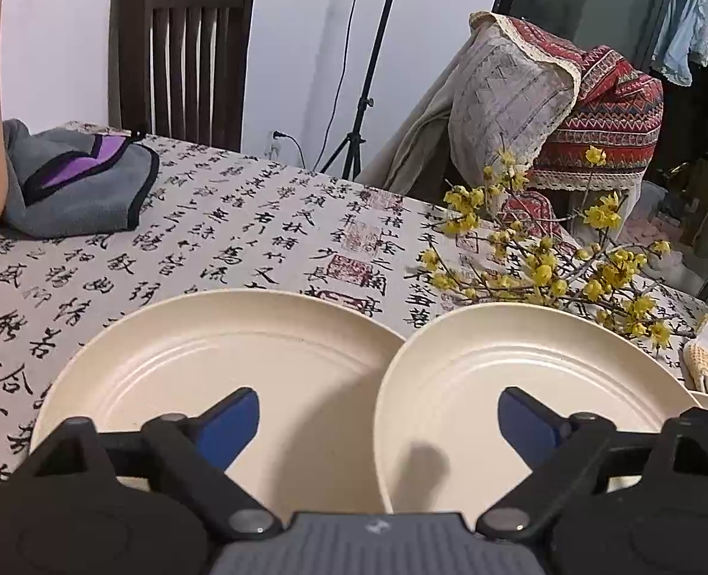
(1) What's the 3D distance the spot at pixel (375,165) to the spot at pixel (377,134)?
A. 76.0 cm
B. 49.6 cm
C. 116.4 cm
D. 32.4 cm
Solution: B
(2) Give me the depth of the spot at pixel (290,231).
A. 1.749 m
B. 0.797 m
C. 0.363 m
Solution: C
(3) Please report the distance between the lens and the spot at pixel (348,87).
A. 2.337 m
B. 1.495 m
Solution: B
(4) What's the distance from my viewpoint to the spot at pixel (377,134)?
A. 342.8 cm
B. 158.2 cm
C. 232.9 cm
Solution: B
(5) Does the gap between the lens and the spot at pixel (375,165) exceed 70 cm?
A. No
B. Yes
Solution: B
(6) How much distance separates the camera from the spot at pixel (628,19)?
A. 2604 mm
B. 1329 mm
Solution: B
